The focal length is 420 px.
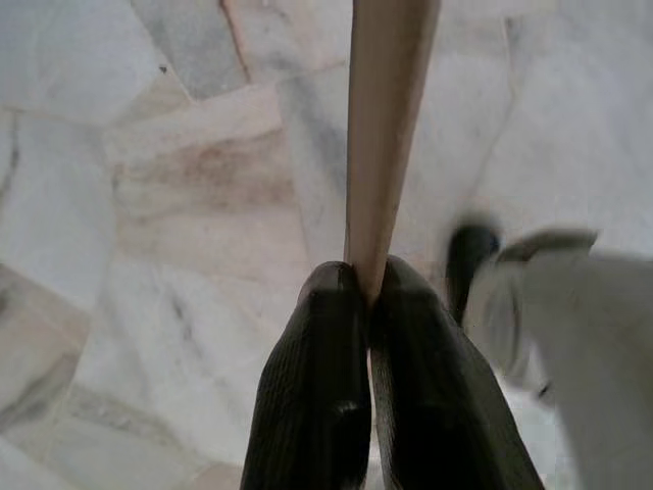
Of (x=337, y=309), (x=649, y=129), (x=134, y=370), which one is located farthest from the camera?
(x=134, y=370)

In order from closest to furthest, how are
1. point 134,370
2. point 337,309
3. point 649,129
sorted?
point 337,309 < point 649,129 < point 134,370

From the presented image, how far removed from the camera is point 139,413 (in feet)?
2.461

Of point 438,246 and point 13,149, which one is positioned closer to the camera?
point 438,246

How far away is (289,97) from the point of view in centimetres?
62.7

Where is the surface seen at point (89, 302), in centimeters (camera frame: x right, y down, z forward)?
(-44.1, 10.9, 75.4)

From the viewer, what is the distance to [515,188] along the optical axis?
0.582 m

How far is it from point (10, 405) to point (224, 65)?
800mm

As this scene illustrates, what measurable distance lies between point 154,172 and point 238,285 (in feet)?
0.792

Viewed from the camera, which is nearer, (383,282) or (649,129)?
(383,282)

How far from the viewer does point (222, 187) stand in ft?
2.175

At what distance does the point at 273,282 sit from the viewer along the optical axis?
657 mm

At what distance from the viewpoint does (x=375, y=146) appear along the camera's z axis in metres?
0.068

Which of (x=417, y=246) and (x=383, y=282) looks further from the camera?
(x=417, y=246)

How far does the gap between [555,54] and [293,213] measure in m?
0.434

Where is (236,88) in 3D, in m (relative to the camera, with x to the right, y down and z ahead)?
(-0.145, -0.246, 0.648)

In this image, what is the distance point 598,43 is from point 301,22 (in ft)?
1.369

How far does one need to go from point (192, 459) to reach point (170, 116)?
0.601 meters

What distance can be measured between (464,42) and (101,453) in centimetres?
96.6

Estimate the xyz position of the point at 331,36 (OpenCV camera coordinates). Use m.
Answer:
(0.005, -0.307, 0.605)

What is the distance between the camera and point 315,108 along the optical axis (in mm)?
614

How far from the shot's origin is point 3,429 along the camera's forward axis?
83.9cm

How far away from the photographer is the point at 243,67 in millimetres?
643
